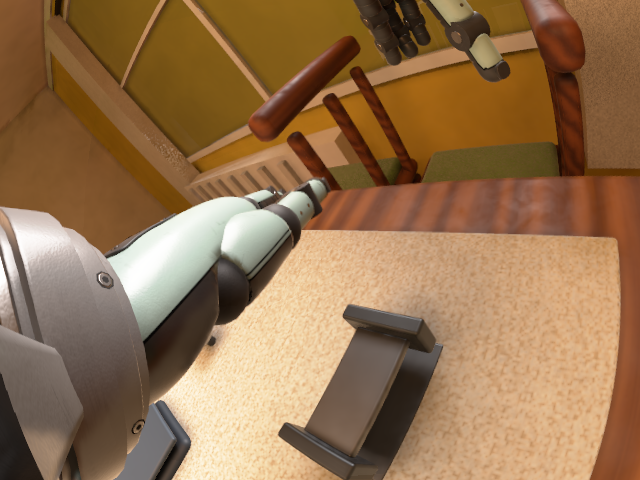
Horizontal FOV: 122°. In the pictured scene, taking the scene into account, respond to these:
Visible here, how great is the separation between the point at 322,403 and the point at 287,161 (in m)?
1.338

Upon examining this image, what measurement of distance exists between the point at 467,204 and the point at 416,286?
0.420 ft

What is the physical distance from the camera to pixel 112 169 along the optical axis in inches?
132.04

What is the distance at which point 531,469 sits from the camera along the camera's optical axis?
124 mm

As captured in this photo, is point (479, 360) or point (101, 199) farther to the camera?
point (101, 199)

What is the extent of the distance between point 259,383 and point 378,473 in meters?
0.175

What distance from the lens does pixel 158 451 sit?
279 mm

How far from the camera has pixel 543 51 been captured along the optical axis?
18.6 cm

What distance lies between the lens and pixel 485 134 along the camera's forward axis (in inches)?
38.37

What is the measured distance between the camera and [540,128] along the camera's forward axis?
32.13 inches

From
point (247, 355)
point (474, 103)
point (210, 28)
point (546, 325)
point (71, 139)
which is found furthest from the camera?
point (71, 139)

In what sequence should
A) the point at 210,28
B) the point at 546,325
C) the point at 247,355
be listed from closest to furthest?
1. the point at 546,325
2. the point at 247,355
3. the point at 210,28

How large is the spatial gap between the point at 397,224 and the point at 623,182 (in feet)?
0.962

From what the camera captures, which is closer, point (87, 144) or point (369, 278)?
point (369, 278)

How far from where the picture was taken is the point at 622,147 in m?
0.537

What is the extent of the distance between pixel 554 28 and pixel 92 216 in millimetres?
4428

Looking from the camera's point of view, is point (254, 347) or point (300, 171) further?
point (300, 171)

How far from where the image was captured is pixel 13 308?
27 mm

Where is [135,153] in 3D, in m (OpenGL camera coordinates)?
(-2.069, 0.970, -2.848)

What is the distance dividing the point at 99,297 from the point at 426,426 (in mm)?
234

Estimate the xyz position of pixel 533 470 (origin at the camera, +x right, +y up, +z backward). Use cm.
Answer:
(14.3, -15.4, -12.3)

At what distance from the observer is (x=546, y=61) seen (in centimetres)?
19.2

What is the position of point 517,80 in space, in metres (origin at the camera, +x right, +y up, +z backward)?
(0.643, 0.519, -0.737)
